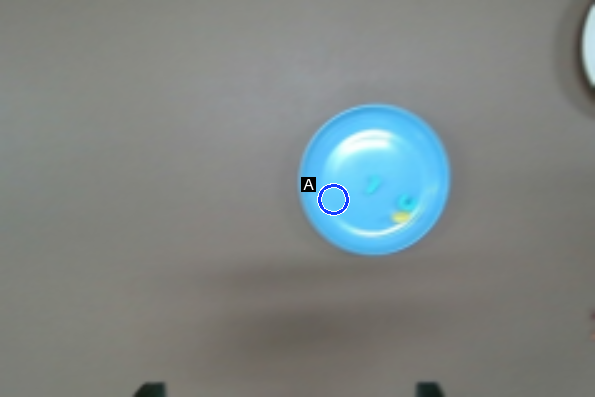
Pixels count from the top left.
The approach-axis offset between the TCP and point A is 421 mm.
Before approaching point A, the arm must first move 28 mm to the right and 70 mm up.
